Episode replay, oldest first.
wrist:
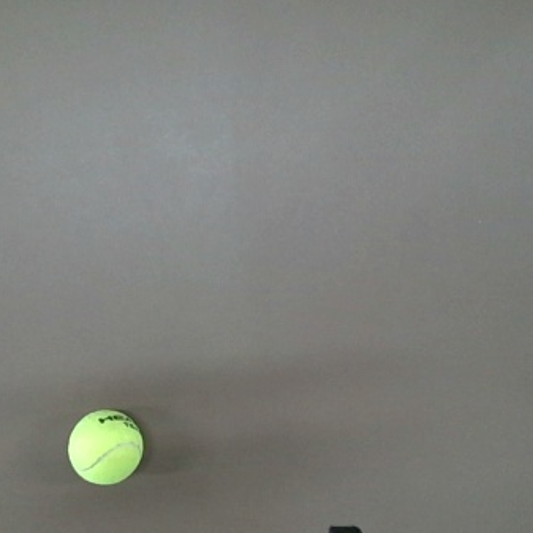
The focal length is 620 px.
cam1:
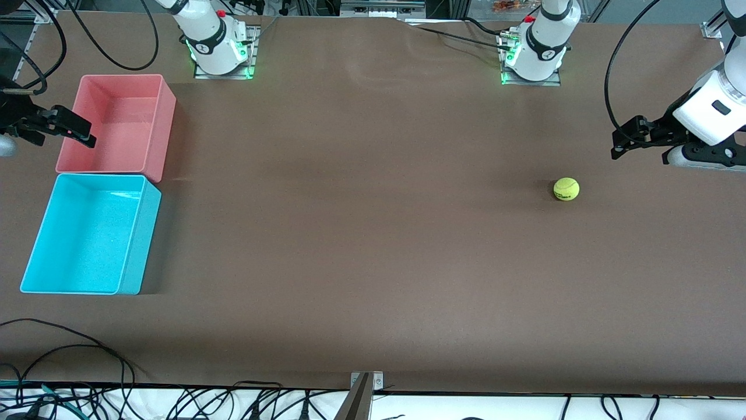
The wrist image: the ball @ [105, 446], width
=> 7.0 cm
